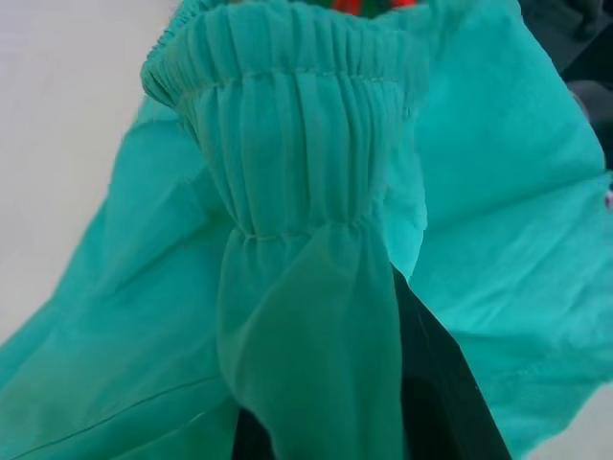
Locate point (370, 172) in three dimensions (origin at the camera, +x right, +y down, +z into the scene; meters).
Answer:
(0.011, -0.011, 0.067)

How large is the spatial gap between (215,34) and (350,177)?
32 millimetres

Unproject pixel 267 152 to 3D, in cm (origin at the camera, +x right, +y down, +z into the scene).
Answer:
(-0.7, -1.3, 6.3)

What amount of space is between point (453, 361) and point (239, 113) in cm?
5.5

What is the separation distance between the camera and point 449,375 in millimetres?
62

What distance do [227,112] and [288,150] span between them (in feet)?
0.04

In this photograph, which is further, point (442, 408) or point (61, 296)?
point (61, 296)

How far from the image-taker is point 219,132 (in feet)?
0.21

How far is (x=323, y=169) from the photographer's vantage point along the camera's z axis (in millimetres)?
64

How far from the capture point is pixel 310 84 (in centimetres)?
6.4

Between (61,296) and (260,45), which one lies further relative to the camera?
(61,296)

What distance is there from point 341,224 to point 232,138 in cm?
2.3

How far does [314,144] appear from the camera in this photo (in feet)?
0.21

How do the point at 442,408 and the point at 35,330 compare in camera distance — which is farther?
the point at 35,330

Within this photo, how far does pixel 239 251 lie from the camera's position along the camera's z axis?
0.07 meters

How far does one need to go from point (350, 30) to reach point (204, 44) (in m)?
0.03

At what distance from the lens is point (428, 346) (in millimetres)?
64

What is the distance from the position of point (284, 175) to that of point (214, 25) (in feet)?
0.09

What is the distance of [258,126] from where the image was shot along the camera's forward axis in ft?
0.20

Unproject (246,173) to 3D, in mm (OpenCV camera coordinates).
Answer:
(-10, -10, 63)

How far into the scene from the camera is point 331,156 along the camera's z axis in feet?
0.21
